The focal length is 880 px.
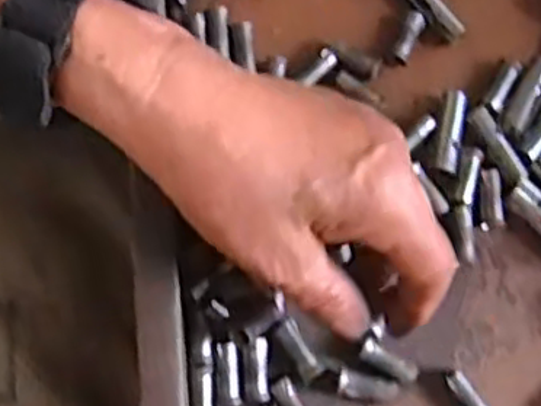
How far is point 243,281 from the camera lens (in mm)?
364

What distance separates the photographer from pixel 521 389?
0.388 meters

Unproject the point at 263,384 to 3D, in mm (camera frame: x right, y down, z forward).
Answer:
(-3, 74, 368)

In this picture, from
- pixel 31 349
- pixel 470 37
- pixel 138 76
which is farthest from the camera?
pixel 470 37

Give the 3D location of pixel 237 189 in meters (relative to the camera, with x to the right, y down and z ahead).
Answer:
(-0.011, -0.004, 0.283)

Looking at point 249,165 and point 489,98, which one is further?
point 489,98

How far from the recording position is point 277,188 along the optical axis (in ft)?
0.925

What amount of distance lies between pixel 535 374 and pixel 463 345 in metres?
0.033

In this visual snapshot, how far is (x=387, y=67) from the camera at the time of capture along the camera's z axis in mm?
403

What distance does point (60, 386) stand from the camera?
0.371 metres

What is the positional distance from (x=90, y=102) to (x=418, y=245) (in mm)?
118

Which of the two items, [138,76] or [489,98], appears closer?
[138,76]

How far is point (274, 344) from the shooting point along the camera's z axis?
14.66 inches

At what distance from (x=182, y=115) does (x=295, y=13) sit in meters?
0.146

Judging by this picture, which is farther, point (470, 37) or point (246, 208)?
point (470, 37)

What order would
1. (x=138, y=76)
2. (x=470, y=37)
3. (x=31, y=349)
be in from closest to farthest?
(x=138, y=76), (x=31, y=349), (x=470, y=37)

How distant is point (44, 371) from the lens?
0.370 meters

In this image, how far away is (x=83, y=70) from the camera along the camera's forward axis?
10.89 inches

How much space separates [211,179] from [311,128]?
3.8 cm

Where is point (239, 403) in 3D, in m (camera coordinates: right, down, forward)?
(-0.013, 0.081, 0.367)

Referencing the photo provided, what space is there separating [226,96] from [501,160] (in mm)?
155

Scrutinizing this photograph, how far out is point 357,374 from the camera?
0.374 metres

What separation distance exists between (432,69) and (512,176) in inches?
2.44
